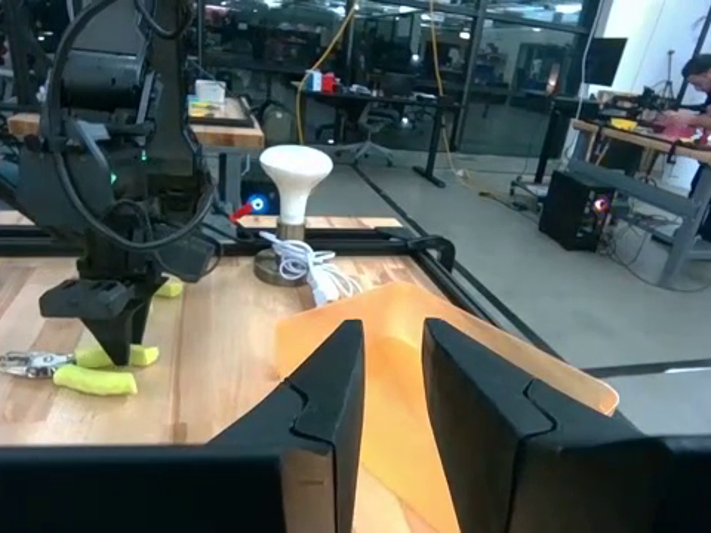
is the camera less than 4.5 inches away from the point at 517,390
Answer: Yes.
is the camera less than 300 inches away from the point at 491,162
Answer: Yes.
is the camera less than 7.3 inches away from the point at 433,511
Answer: No.
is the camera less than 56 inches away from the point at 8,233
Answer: Yes.
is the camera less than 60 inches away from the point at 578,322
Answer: No.
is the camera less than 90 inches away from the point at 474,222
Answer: No.
